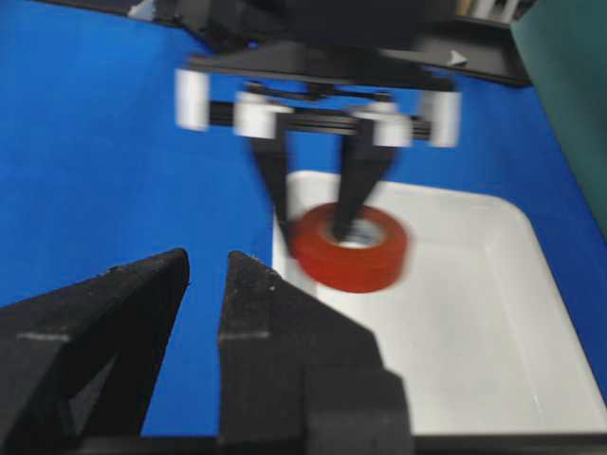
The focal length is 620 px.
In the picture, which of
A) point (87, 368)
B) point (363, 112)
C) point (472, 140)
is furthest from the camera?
point (472, 140)

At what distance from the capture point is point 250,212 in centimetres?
52.3

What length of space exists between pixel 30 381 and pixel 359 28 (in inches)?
8.40

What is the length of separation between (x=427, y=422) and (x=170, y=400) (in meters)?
0.166

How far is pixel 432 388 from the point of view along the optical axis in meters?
0.424

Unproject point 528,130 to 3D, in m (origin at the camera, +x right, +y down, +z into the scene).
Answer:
(0.265, -0.123, 0.714)

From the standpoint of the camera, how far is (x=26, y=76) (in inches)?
24.04

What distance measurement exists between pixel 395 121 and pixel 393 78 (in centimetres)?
2.1

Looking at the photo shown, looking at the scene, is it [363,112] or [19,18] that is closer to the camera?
[363,112]

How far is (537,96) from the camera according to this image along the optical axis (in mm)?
776

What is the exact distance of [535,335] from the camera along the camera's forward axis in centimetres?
45.9

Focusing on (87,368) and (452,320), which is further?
(452,320)

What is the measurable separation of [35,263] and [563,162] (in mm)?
545

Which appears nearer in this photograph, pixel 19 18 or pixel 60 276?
pixel 60 276

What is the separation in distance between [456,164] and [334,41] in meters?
0.410

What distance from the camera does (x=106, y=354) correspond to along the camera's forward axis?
0.088m

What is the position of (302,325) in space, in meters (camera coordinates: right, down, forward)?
(0.000, 0.011, 0.074)

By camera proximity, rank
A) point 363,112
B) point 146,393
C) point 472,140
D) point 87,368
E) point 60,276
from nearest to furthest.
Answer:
point 87,368
point 146,393
point 363,112
point 60,276
point 472,140

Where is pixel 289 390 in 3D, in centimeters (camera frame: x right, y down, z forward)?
(-0.1, 1.5, 6.1)

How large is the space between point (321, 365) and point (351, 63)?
248mm

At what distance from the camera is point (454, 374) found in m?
0.436

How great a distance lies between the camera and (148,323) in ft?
0.352

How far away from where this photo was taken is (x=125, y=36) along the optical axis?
2.297 feet
